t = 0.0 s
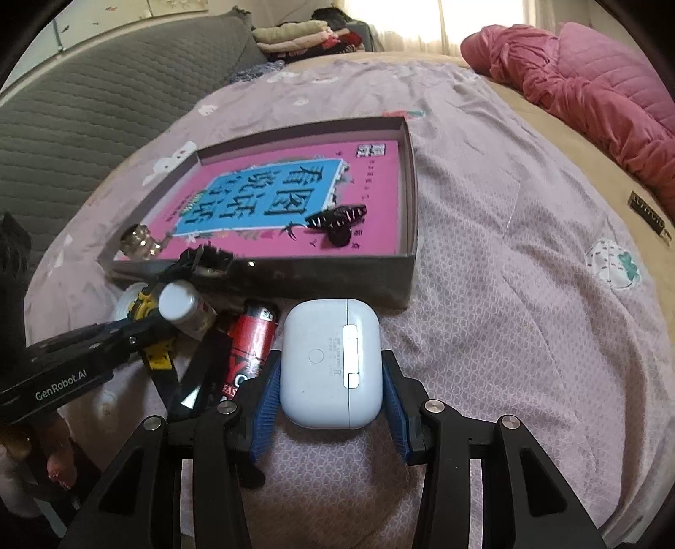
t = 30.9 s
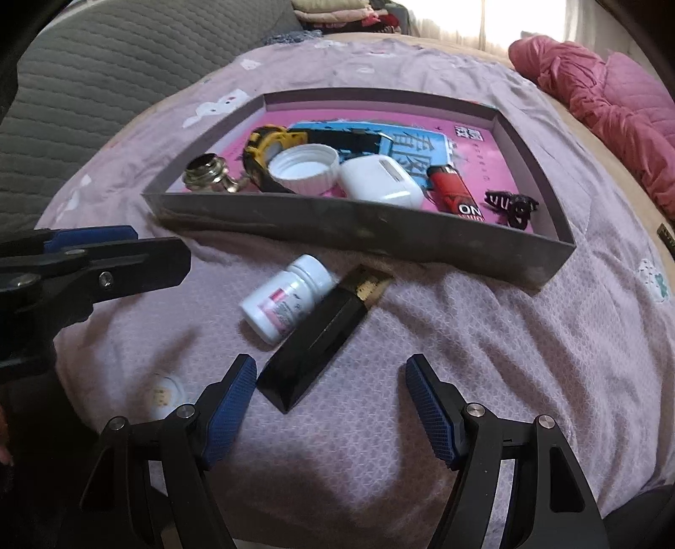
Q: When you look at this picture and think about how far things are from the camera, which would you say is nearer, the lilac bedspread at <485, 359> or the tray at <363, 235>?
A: Between the lilac bedspread at <485, 359> and the tray at <363, 235>, the one more in the foreground is the lilac bedspread.
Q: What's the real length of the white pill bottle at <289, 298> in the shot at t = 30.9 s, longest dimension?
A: The physical length of the white pill bottle at <289, 298> in the shot at t = 30.9 s comes to roughly 4.9 centimetres.
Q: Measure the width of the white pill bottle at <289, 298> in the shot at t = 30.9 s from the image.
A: The width across the white pill bottle at <289, 298> in the shot at t = 30.9 s works out to 2.5 centimetres.
